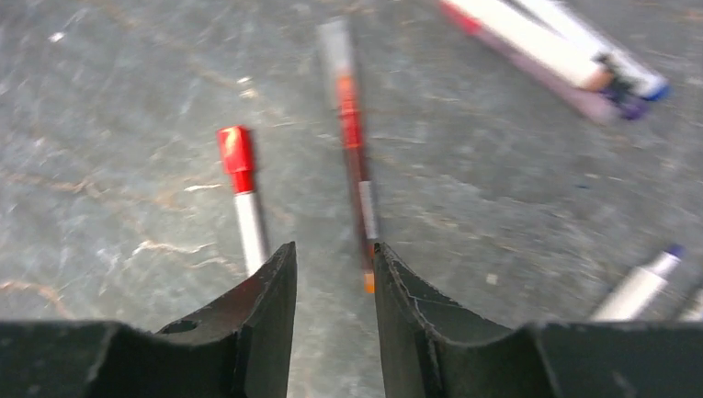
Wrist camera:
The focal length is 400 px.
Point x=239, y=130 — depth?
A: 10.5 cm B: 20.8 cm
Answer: B
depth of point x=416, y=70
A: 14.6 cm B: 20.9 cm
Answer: B
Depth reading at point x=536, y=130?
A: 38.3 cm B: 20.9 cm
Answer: B
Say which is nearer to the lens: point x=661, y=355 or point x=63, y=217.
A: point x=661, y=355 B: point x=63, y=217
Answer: A
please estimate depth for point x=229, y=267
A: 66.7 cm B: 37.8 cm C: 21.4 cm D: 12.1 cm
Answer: C
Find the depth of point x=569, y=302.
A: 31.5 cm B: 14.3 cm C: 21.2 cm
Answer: C
